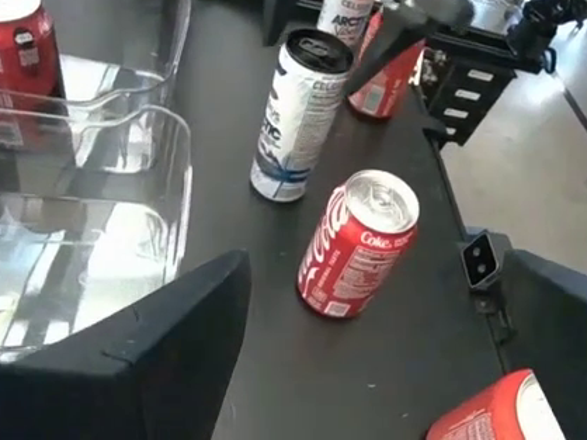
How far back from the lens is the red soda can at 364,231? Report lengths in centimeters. 30.1 cm
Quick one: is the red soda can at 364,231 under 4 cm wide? no
